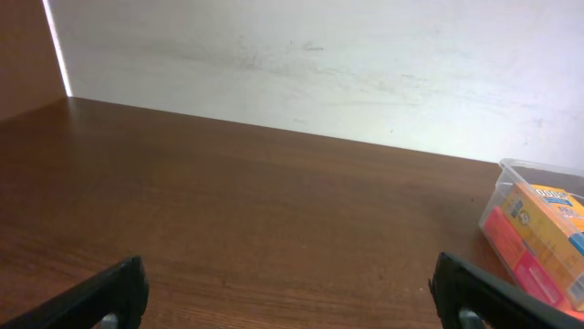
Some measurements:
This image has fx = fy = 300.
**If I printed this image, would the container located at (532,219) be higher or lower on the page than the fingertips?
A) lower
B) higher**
B

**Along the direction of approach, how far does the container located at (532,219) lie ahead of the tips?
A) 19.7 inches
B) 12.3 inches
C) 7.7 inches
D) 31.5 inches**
C

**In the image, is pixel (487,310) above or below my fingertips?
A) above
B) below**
B

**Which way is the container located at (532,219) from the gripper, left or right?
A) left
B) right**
B

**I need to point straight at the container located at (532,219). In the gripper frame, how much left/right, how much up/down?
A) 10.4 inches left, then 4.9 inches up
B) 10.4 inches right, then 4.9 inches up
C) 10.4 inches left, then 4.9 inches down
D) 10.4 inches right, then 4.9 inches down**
D

